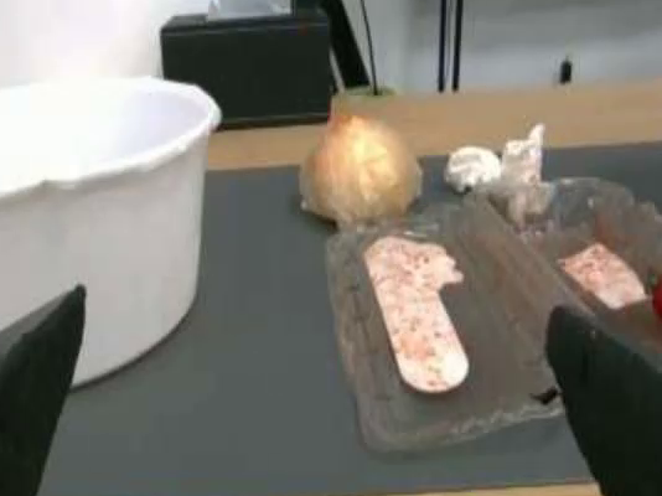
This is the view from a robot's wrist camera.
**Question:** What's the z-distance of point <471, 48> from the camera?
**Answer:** approximately 3215 mm

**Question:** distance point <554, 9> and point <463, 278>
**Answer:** approximately 3154 mm

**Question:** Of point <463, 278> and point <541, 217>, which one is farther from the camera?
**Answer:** point <541, 217>

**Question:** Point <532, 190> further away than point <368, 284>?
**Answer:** yes

